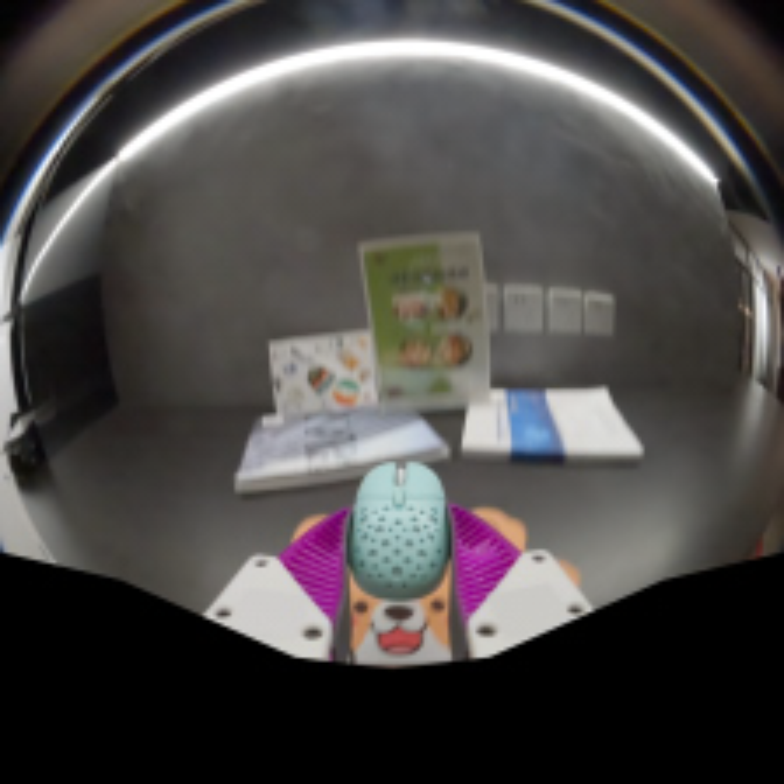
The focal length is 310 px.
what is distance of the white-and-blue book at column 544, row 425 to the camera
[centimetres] 45.0 cm
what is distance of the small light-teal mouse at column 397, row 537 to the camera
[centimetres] 11.2 cm
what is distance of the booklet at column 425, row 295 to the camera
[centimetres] 51.0 cm
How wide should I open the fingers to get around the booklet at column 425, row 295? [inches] 8.1 in
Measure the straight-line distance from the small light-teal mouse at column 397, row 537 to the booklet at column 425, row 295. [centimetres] 45.9 cm
